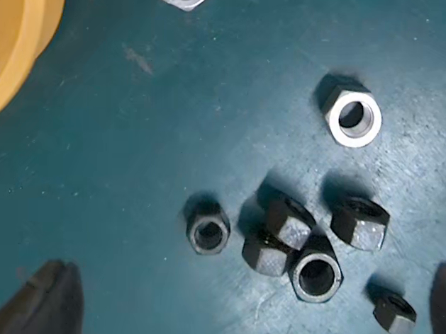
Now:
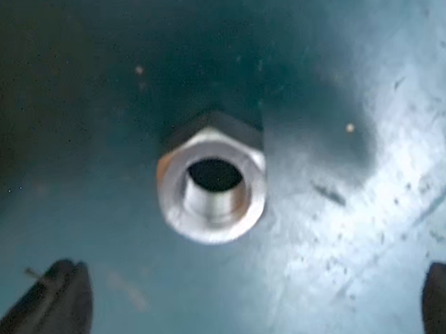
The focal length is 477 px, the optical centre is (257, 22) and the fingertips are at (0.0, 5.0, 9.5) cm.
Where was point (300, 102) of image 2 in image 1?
out of view
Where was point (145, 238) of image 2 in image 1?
[149, 18]
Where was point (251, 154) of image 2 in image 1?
out of view
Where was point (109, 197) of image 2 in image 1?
out of view
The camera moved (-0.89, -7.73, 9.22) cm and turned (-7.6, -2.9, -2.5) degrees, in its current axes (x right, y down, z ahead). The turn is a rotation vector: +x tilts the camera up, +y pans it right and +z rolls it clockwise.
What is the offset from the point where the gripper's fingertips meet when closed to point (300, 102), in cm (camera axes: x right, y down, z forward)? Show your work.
Same point in image 1: out of view, so can't triangulate
Estimated depth ≈ 10.9 cm
Right of the camera = (x - centre x) * depth / focal length = (300 - 257) * 10.9 / 477 = 1.0 cm
Down from the camera = (y - centre y) * depth / focal length = (102 - 22) * 10.9 / 477 = 1.8 cm
From the fingertips = (right, down, depth) - fingertips = (1.0, 1.8, 10.9) - (0.0, 5.0, 9.5) = (1.0, -3.2, 1.4) cm
Between the fingers? no
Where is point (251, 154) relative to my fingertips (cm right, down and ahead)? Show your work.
Same point in image 1: out of view, so can't triangulate
Estimated depth ≈ 10.2 cm
Right of the camera ≈ -0.1 cm
Down from the camera ≈ 2.6 cm
From the fingertips = (right, down, depth) - fingertips = (-0.1, 2.6, 10.2) - (0.0, 5.0, 9.5) = (-0.1, -2.4, 0.7) cm
Between the fingers? no
